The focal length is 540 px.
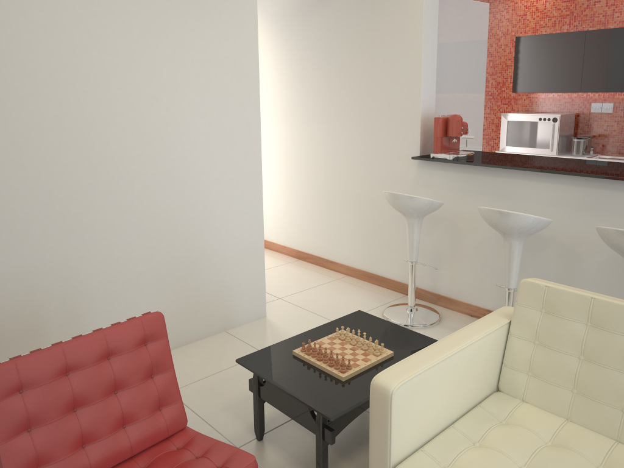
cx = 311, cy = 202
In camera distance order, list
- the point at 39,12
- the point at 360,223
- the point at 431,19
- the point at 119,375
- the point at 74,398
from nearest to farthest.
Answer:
the point at 74,398 < the point at 119,375 < the point at 39,12 < the point at 431,19 < the point at 360,223

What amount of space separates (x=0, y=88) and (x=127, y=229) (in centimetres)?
105

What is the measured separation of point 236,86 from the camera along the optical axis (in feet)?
12.3

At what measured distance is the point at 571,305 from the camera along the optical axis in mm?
2163

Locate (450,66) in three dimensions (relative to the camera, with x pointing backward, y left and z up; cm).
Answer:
(-475, -122, 120)

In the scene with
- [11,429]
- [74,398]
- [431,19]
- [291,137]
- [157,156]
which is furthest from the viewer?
[291,137]

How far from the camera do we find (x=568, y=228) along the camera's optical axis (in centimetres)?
355

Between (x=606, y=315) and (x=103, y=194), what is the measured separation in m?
2.69

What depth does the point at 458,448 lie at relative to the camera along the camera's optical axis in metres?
1.97

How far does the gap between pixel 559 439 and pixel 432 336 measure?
6.03ft

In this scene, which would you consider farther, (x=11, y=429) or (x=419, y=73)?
(x=419, y=73)

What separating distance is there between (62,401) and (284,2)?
432 cm

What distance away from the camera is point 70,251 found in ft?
10.3

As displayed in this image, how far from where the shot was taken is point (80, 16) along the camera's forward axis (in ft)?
9.83

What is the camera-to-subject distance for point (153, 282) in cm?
353

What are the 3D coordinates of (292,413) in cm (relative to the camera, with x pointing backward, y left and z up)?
(-247, 9, -97)

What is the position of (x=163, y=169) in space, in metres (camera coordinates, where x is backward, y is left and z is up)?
(-3.47, 0.95, 0.21)

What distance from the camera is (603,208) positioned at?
11.1ft

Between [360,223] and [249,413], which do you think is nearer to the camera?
[249,413]

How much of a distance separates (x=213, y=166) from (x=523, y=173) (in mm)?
2137

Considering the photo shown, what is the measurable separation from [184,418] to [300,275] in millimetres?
2920

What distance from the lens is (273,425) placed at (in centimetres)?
284

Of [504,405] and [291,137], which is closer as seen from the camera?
[504,405]
